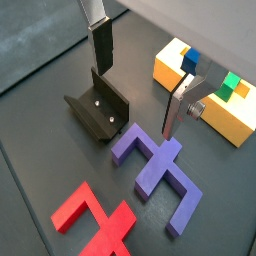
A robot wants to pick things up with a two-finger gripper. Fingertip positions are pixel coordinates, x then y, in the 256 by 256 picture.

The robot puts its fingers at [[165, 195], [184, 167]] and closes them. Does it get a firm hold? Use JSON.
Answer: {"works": true}

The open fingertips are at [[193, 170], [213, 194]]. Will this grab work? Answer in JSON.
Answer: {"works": false, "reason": "misses"}

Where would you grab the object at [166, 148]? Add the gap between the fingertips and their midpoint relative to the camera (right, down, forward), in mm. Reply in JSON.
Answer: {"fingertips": [[135, 160], [164, 203]], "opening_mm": 80, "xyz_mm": [45, 74, 291]}

